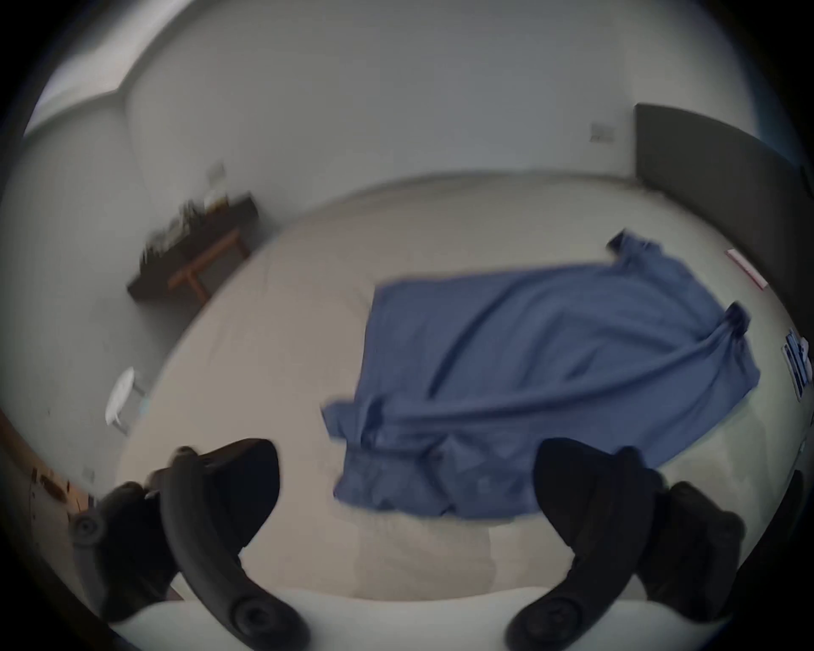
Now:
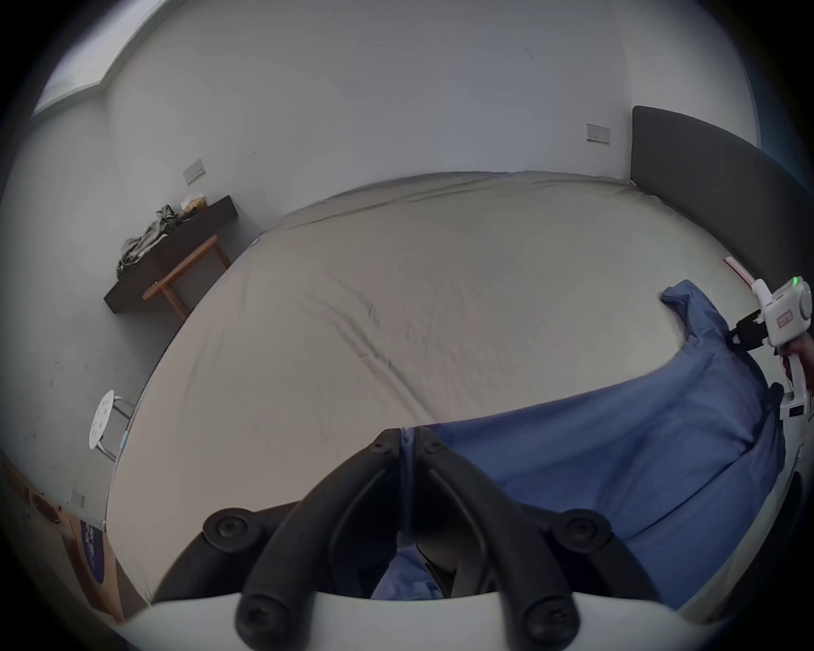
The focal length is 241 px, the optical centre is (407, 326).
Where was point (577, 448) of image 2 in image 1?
[547, 396]
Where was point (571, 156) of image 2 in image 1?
[577, 155]
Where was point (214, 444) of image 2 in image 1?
[233, 399]
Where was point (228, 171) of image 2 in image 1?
[249, 170]
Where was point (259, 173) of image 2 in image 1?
[278, 172]
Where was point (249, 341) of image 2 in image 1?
[270, 316]
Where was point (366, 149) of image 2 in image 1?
[379, 150]
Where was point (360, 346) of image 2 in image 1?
[366, 316]
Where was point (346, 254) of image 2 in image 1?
[359, 244]
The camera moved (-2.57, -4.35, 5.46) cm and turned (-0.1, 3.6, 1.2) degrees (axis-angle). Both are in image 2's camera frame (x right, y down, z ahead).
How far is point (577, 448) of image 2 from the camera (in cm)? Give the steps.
Match in image 1: (547, 396)
Lens distortion: too large to triangulate
Depth by eye ≈ 16.6 cm
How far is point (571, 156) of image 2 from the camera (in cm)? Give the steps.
Match in image 1: (577, 155)
Lens distortion: too large to triangulate
Depth by eye ≈ 84.5 cm
